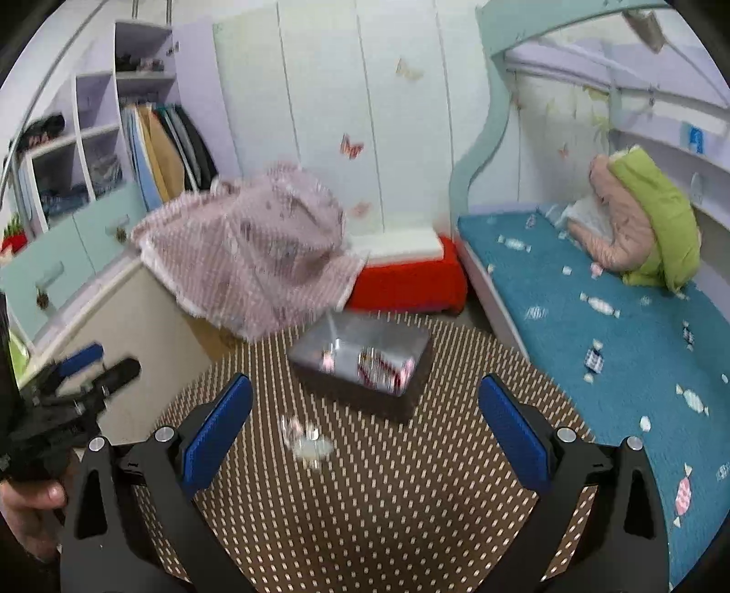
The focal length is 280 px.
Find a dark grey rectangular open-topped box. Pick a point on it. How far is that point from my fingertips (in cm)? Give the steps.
Where the fingertips would meet: pixel (366, 375), depth ≈ 12.9 cm
Dark grey rectangular open-topped box: pixel (346, 332), depth ≈ 37.4 cm
Forward = object depth - fingertip depth = 37.4 - 12.9 = 24.5 cm
Right of the fingertips ≈ -2.6 cm
Down from the fingertips ≈ 1.0 cm
Total distance = √(forward² + right² + down²) = √(24.5² + (-2.6)² + 1.0²) = 24.7 cm
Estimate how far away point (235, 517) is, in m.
0.201
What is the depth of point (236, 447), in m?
0.278
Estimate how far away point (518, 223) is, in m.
1.291
